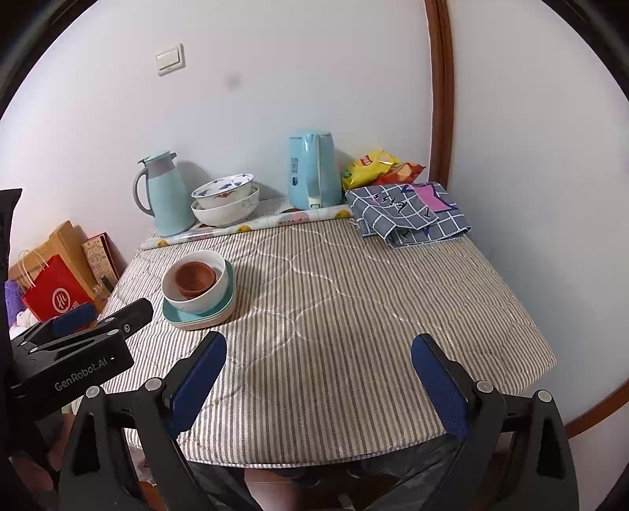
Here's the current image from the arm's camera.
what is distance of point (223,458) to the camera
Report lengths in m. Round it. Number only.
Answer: 0.21
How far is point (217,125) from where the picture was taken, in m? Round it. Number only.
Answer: 0.57
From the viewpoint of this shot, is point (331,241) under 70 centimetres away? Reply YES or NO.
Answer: YES
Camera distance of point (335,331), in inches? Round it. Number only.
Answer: 14
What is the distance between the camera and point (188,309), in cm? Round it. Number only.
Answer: 33
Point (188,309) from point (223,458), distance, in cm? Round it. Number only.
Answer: 22
